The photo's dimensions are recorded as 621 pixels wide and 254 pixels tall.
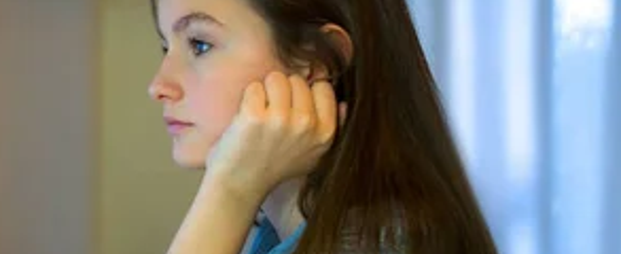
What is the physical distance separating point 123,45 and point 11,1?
20 cm

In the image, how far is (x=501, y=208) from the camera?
2077mm

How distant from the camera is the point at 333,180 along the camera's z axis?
2.62ft

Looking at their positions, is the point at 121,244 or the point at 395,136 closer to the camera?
the point at 395,136

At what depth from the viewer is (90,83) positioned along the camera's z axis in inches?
71.5

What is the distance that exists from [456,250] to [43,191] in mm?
1178

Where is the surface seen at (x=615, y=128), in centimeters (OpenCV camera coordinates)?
(64, 0, 206)

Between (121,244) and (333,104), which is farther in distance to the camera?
(121,244)

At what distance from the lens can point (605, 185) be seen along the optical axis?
2.06 m

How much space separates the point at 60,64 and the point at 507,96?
2.87 feet

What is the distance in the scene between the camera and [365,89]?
84 cm

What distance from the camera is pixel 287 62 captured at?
838 mm

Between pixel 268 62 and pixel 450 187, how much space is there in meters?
0.18

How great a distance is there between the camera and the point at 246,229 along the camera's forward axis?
2.65 feet

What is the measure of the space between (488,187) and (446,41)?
12.4 inches

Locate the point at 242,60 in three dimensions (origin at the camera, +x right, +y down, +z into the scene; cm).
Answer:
(-5, -5, 83)

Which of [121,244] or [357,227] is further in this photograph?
[121,244]

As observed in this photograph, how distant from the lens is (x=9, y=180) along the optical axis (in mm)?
1797

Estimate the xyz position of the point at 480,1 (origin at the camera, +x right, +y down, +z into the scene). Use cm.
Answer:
(35, -26, 207)

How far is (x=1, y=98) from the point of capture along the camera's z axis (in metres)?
1.79

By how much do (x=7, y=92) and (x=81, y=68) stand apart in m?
0.13
